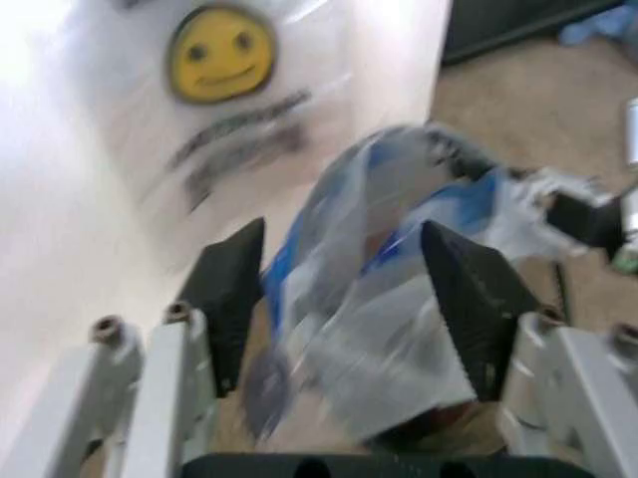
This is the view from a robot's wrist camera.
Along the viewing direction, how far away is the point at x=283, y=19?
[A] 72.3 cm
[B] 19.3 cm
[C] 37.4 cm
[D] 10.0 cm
[C]
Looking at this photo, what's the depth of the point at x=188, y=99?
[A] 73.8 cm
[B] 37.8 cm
[B]
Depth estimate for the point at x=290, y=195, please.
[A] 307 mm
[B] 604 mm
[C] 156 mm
[B]
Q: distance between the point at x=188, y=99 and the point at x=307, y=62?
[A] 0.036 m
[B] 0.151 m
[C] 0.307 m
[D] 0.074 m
[B]
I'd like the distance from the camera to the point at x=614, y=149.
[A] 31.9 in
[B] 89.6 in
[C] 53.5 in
[A]
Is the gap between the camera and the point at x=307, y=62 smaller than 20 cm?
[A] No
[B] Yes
[A]
